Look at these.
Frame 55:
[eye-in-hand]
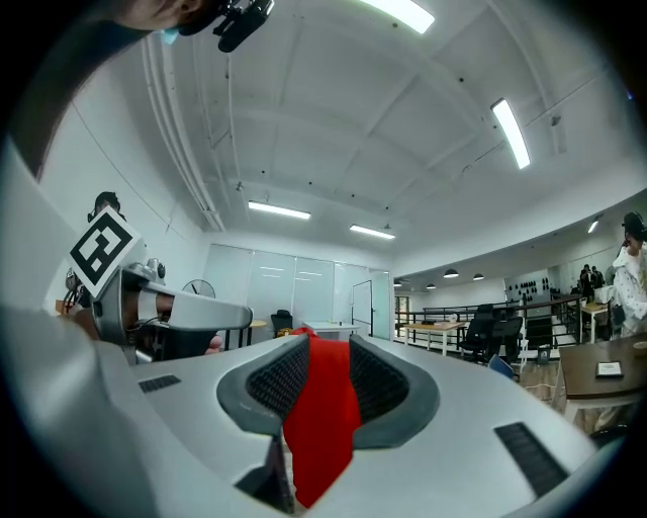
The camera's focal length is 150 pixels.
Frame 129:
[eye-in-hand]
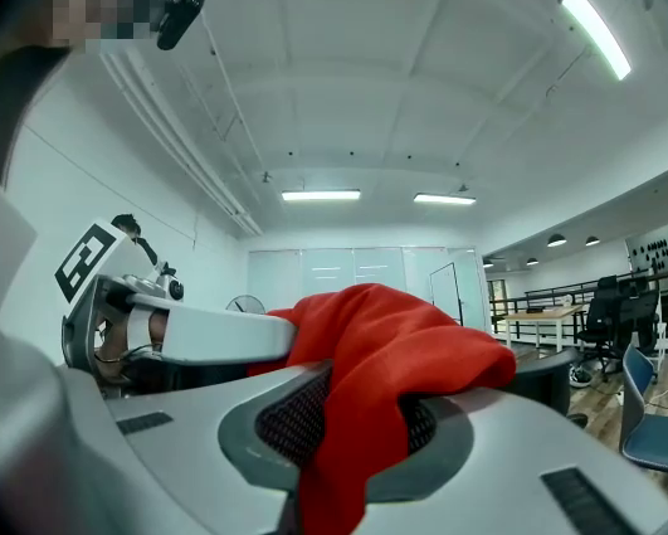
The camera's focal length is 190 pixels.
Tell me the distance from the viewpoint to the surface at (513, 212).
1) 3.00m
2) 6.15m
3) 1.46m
1)
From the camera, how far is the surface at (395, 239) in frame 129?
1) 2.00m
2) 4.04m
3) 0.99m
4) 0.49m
2)
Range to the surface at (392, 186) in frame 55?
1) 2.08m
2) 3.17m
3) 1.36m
2)
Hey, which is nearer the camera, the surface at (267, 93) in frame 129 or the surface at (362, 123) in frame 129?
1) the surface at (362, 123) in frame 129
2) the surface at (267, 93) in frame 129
2)
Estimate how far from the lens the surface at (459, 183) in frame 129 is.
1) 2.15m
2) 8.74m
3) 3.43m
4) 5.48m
3)
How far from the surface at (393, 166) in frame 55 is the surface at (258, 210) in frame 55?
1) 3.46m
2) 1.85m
1)
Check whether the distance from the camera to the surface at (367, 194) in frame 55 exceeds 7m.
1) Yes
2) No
2)
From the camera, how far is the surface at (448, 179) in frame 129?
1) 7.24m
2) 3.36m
2)
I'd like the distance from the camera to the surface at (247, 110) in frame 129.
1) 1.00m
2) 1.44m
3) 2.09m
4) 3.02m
3)
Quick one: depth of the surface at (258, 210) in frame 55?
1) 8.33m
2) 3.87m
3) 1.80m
2)
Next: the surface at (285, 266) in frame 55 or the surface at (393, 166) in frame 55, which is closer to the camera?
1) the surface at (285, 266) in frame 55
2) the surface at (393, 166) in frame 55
2)
